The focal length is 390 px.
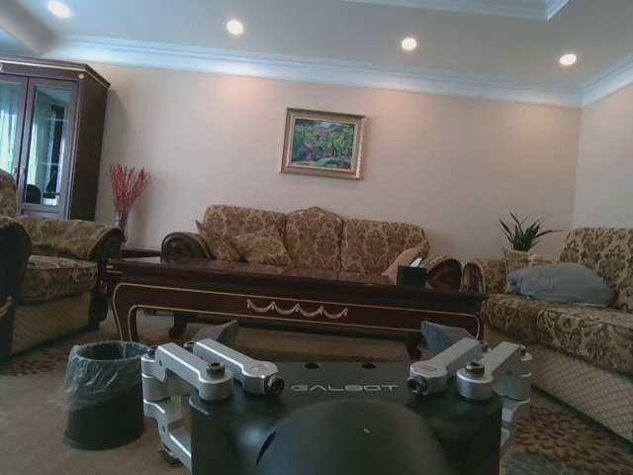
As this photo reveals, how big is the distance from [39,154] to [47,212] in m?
0.555

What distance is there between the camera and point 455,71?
3.850 metres

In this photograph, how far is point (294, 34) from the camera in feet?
11.377

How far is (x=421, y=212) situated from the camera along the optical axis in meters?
3.872

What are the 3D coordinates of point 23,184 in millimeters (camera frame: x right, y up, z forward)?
(-2533, 488, 3372)

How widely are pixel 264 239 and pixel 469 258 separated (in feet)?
6.597

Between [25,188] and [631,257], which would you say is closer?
[631,257]

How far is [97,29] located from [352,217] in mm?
3047

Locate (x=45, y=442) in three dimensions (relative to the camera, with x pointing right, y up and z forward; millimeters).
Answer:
(-785, -600, 1135)

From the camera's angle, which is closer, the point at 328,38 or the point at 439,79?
the point at 328,38

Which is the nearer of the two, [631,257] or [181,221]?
[631,257]

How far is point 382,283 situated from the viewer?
1764mm

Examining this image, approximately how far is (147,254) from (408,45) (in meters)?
2.870

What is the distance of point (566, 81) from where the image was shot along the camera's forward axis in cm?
382.4

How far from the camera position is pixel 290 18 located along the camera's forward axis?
10.582 ft

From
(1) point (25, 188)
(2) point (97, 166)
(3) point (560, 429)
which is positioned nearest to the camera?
(3) point (560, 429)

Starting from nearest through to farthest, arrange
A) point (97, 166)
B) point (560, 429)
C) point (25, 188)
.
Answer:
point (560, 429) → point (25, 188) → point (97, 166)

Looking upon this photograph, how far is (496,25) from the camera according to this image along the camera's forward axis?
304.1cm

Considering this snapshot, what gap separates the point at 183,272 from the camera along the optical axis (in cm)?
171.6

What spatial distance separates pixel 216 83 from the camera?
152.68 inches

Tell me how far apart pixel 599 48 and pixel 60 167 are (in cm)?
478.6

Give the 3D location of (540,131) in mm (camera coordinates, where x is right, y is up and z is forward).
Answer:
(2331, 1110, 3909)

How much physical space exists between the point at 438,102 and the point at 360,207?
1.335 meters
